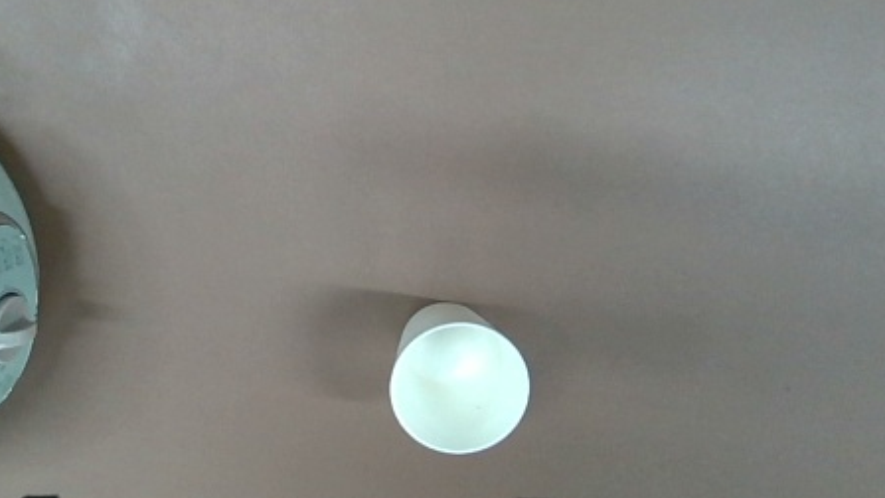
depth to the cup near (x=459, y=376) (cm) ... 43
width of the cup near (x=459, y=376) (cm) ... 8
